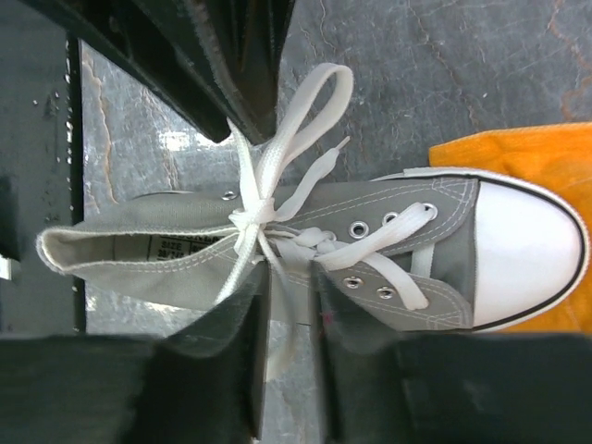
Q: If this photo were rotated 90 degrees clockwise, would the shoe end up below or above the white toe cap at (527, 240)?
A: Above.
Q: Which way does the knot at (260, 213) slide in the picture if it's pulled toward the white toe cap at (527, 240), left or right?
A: Right.
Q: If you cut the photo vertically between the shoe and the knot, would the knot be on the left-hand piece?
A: Yes.
